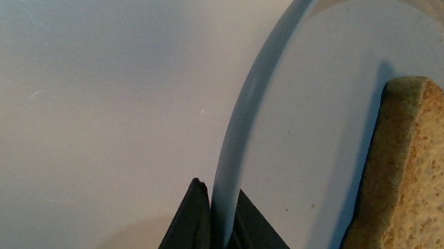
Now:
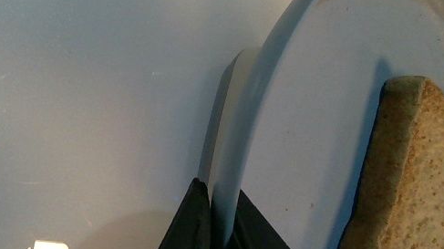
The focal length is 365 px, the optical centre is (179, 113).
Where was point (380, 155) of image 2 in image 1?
moved
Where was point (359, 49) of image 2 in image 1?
moved
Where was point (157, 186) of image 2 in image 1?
hidden
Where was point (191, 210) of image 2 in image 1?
on the gripper
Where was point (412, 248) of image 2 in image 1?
moved
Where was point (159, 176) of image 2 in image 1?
hidden
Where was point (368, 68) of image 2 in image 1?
moved
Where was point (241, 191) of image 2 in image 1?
on the gripper
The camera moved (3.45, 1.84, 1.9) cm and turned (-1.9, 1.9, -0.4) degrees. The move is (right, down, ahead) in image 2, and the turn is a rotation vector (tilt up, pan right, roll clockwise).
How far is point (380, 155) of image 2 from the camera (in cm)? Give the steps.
Same point in image 1: it moved, so can't triangulate
Estimated depth ≈ 14.1 cm
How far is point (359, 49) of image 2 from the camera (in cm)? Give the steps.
Same point in image 1: it moved, so can't triangulate
Estimated depth ≈ 13.7 cm
